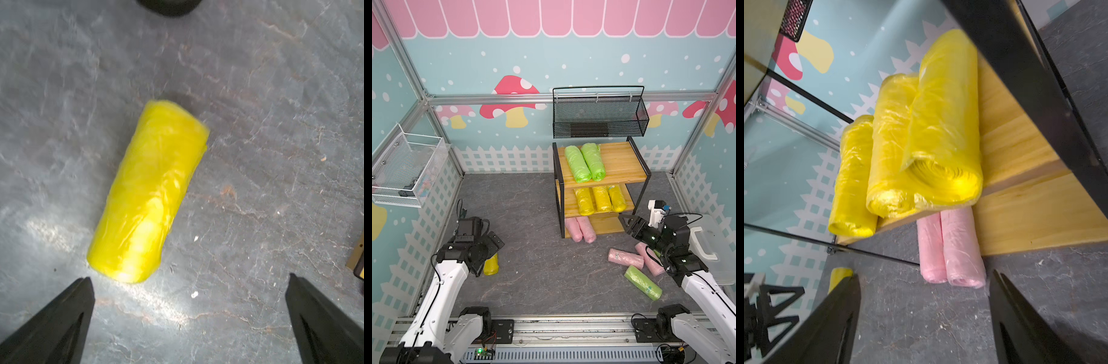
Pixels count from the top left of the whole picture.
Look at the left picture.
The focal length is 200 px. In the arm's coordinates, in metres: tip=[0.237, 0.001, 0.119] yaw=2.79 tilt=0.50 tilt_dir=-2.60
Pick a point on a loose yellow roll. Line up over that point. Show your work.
Loose yellow roll: at (149, 192)
Going straight down, the gripper lands at: (158, 237)
Gap right in the picture ≈ -0.006 m
Gap up in the picture ≈ 0.034 m
Picture right, in the arm's axes = (cos(yaw), sin(yaw)) = (cos(2.79), sin(2.79)) = (-0.939, 0.344)
Picture up, in the arm's axes = (-sin(yaw), cos(yaw)) = (-0.344, -0.939)
Move = gap right × picture right + gap up × picture up = -0.006 × (-0.939, 0.344) + 0.034 × (-0.344, -0.939) = (-0.006, -0.034) m
Target = tip + move = (0.237, 0.001) + (-0.006, -0.034) = (0.231, -0.033) m
Distance to move = √((-0.006)² + (-0.034)²) = 0.035 m
Lined up already (within 0.02 m)? 0.035 ≥ 0.02, so no
